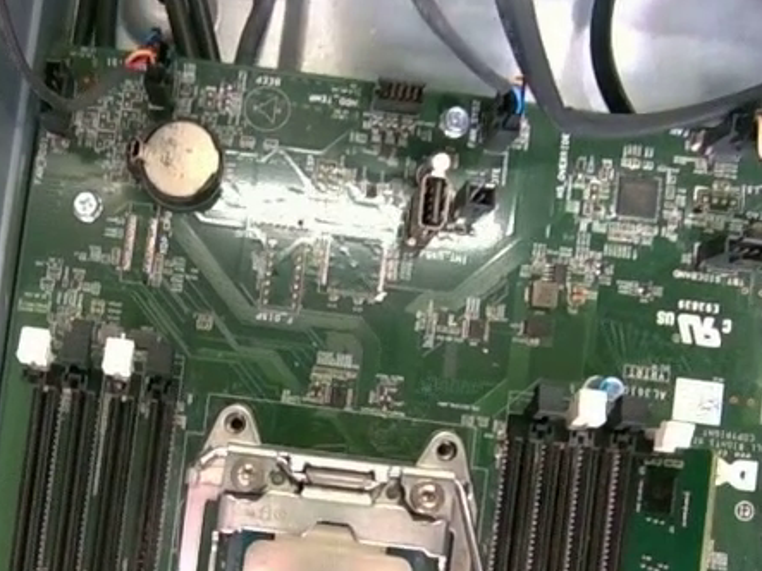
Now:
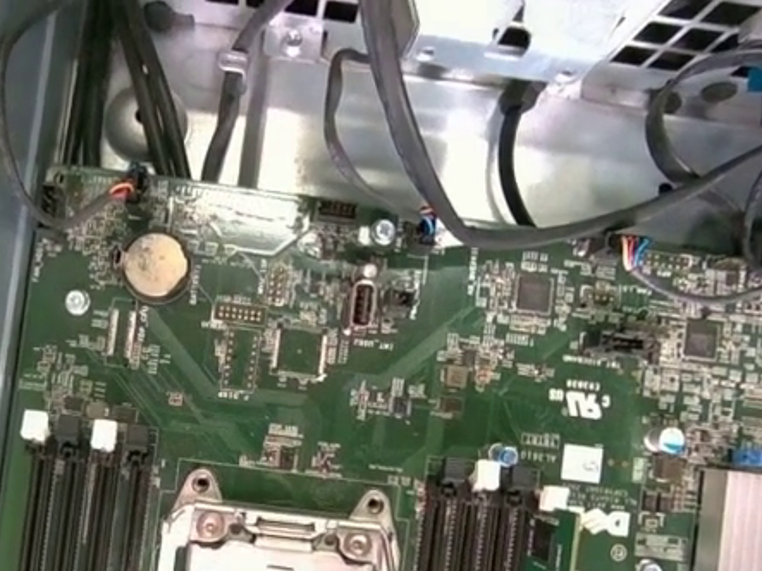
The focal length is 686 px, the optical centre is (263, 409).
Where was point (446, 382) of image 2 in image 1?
[531, 302]
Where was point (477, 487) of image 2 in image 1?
[576, 424]
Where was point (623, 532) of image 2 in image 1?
[749, 485]
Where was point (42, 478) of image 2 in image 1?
[44, 416]
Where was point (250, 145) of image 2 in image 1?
[291, 31]
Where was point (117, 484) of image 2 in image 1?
[135, 422]
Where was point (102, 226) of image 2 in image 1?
[117, 117]
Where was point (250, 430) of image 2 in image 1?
[294, 360]
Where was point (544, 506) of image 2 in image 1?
[661, 447]
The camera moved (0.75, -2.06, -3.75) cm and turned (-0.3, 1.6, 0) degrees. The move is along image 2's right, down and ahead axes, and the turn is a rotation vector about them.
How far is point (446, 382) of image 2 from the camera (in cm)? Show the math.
In image 1: (531, 302)
Lens distortion: small
Without the rotation = (531, 302) rotated by (0.3, -1.6, 0) degrees = (509, 299)
Disparity in y = 299 - 382 = -83 px
Pixels from centre = 299 - 409 = -110 px
Depth = (focal length × move down - pixels from centre × move ahead) / disparity = (686 × (-2.06) - (-110) × (-3.75)) / (-83) = (-1413.16 - 412.5) / (-83) = -1825.66 / (-83) = 22.0 cm
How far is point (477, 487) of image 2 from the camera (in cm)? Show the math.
In image 1: (576, 424)
Lens distortion: small
Without the rotation = (576, 424) rotated by (0.3, -1.6, 0) degrees = (553, 420)
Disparity in x = 553 - 477 = 76 px
Pixels from centre = 553 - 263 = 290 px
Depth = (focal length × move right - pixels from centre × move ahead) / disparity = (686 × 0.75 - 290 × (-3.75)) / 76 = (514.5 - (-1087.5)) / 76 = 1602 / 76 = 21.1 cm
